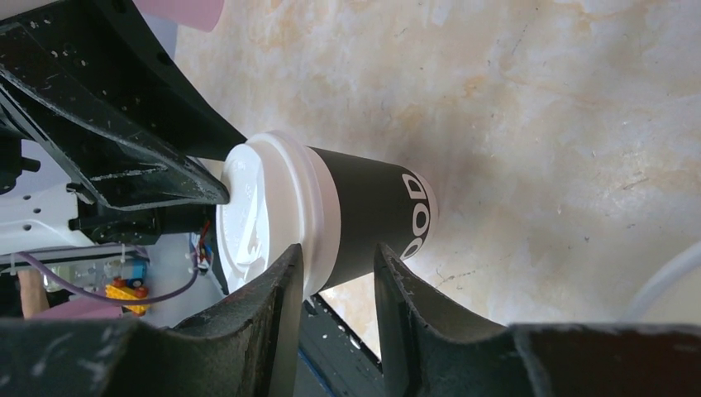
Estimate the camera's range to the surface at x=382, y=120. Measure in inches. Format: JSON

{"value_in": 10.6}

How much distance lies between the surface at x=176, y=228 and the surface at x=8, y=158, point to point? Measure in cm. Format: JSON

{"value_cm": 22.3}

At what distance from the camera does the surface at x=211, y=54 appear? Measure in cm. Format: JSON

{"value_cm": 50.7}

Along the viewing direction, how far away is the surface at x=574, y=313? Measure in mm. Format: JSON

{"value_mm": 176}

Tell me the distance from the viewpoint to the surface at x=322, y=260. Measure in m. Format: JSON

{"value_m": 0.158}

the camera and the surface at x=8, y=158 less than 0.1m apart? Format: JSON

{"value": false}

